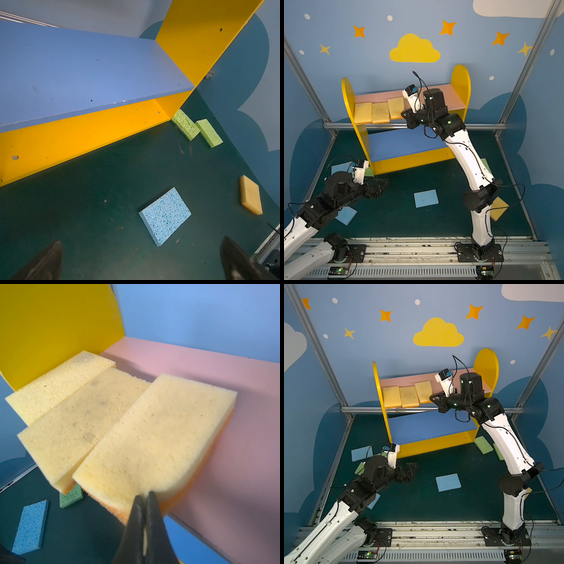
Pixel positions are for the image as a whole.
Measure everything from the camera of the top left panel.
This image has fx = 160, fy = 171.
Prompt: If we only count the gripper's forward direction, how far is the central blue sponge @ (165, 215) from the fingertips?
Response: About 20.0 centimetres.

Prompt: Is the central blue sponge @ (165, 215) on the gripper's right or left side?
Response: right

